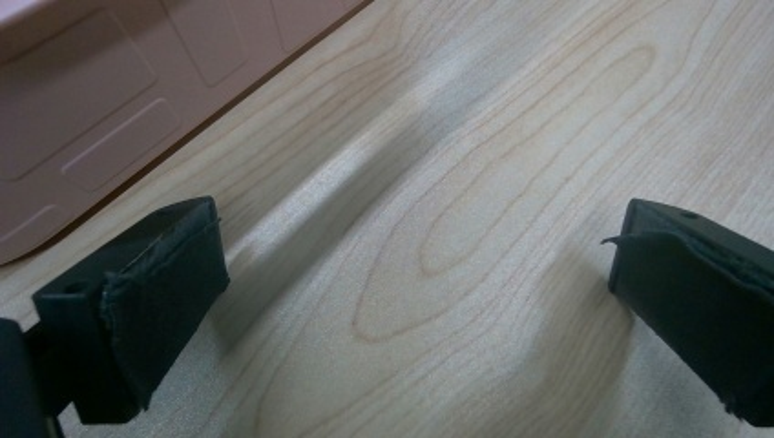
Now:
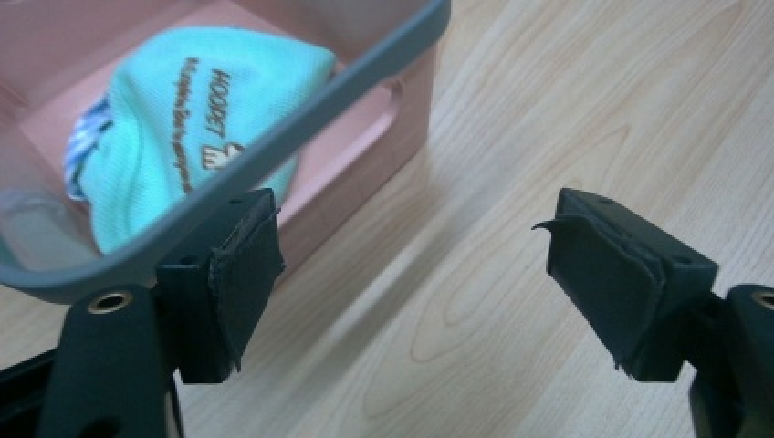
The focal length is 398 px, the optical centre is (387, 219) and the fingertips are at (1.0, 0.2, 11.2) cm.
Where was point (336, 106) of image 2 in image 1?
out of view
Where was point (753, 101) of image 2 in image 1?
out of view
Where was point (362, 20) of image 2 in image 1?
out of view
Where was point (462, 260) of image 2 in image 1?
[456, 161]
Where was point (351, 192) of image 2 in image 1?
[262, 34]
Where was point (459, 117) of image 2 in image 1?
out of view
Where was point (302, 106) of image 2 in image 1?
out of view
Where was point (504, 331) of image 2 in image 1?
[526, 288]
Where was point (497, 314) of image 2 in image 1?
[514, 259]
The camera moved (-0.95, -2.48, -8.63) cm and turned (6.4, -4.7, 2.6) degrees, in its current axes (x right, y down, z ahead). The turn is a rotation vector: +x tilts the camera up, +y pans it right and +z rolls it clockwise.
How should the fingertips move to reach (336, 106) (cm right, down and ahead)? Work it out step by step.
Match in image 1: out of view, so can't triangulate
Depth by eye ≈ 13.7 cm
Right of the camera = (x - centre x) × depth / focal length = (336 - 387) × 13.7 / 398 = -1.8 cm
Down from the camera = (y - centre y) × depth / focal length = (106 - 219) × 13.7 / 398 = -3.9 cm
Offset = (right, down, depth) - fingertips = (-1.8, -3.9, 13.7) - (1.0, 0.2, 11.2) = (-2.8, -4.1, 2.5) cm
Between the fingers? no
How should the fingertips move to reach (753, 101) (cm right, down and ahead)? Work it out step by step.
Match in image 1: out of view, so can't triangulate
Depth by eye ≈ 22.8 cm
Right of the camera ≈ 21.2 cm
Down from the camera ≈ -6.8 cm
Offset = (right, down, depth) - fingertips = (21.2, -6.8, 22.8) - (1.0, 0.2, 11.2) = (20.2, -7.0, 11.6) cm
Between the fingers? no
